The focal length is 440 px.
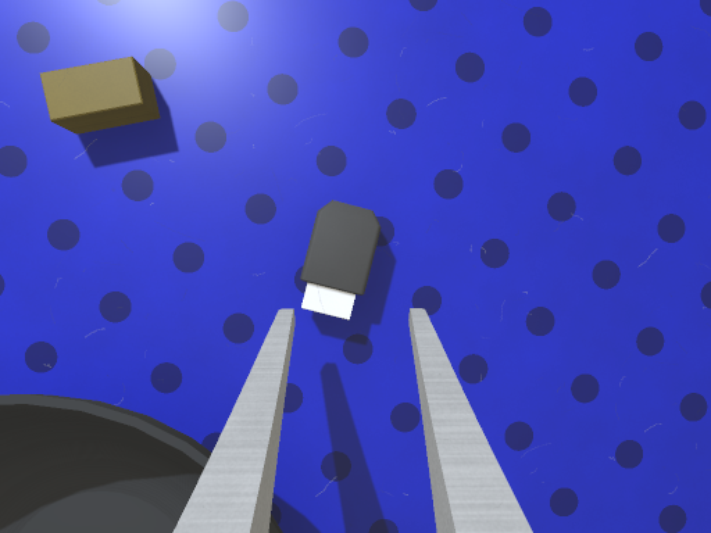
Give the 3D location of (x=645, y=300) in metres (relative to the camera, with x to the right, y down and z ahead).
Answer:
(0.133, 0.016, 0.200)

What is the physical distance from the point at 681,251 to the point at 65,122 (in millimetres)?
270

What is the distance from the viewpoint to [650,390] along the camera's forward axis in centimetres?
20.1

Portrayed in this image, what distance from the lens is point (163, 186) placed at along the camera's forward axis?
18.7 cm

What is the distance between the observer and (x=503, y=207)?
196mm

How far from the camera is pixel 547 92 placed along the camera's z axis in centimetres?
19.6

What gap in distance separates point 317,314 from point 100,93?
122 mm

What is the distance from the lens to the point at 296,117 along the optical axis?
0.190 m

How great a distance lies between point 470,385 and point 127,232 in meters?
0.164

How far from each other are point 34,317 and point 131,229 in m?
0.055

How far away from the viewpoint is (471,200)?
0.639 ft

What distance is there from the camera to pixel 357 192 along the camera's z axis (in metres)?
0.192

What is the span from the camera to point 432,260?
0.636ft

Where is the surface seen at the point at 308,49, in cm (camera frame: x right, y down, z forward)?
(-2.0, -9.5, 19.0)
